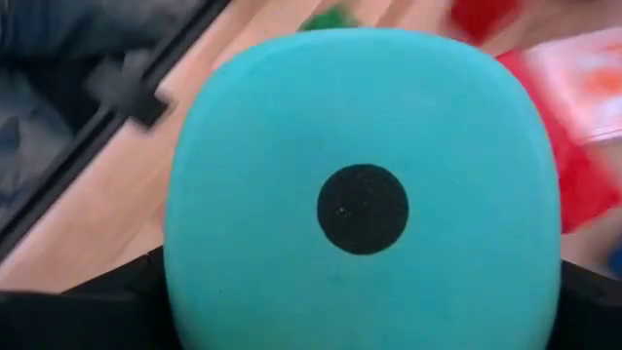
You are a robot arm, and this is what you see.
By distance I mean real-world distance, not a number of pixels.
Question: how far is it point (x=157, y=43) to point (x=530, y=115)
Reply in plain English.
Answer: A string stretched from point (x=157, y=43) to point (x=530, y=115) would measure 0.239 m.

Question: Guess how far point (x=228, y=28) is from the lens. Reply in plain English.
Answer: In camera coordinates, point (x=228, y=28) has a depth of 0.227 m.

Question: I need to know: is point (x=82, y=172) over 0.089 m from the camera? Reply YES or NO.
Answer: YES

